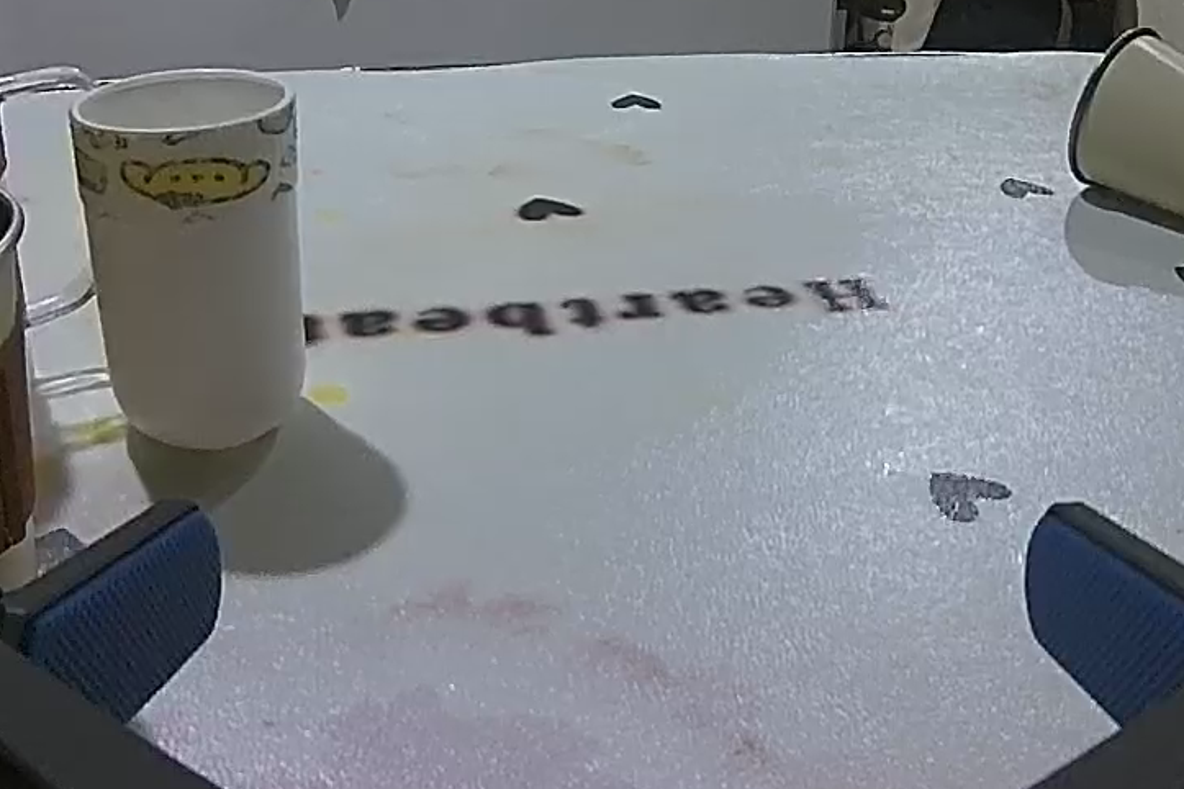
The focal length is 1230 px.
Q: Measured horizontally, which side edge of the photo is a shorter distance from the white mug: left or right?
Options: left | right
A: left
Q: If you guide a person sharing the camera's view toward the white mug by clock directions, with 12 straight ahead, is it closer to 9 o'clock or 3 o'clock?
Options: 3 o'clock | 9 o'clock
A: 9 o'clock
